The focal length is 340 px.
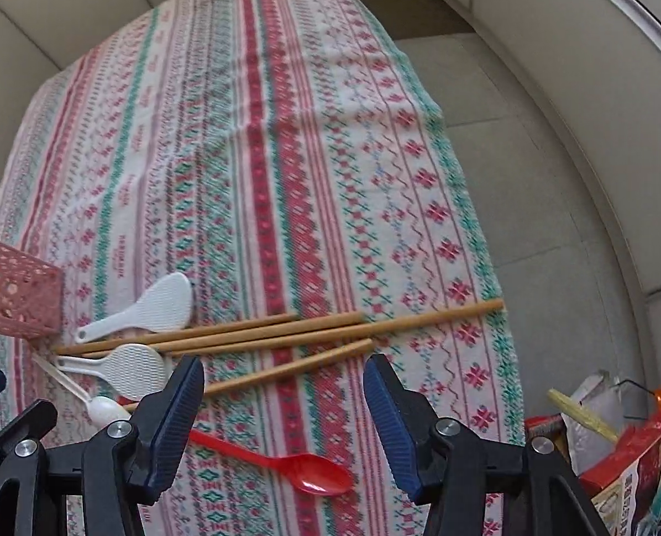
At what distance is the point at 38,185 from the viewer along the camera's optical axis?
0.322m

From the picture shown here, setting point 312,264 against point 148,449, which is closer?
point 148,449

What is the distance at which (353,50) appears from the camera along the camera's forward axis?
0.956 ft

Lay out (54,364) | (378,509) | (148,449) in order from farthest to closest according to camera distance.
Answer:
1. (54,364)
2. (378,509)
3. (148,449)

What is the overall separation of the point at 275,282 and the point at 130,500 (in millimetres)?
192

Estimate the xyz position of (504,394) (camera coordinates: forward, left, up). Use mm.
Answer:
(202, -123, -85)

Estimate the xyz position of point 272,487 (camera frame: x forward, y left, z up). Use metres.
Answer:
(0.203, 0.037, -0.156)

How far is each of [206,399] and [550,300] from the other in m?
0.567

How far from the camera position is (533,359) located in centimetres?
49.7

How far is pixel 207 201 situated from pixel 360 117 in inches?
5.67

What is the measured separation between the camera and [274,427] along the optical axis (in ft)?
0.709

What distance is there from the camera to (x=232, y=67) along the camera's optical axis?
31.2cm

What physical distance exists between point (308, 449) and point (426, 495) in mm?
167

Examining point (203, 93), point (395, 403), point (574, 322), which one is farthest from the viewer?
point (574, 322)

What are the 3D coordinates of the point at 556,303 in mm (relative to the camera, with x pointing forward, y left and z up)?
(513, -410, -60)

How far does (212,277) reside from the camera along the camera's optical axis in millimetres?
244

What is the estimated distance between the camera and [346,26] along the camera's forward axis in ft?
1.007

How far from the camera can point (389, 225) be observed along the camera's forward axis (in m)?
0.236

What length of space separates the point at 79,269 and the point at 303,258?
229mm

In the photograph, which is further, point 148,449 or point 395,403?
point 395,403

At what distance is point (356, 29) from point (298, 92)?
11.6cm

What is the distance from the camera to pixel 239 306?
23.5cm

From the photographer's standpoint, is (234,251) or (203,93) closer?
(234,251)
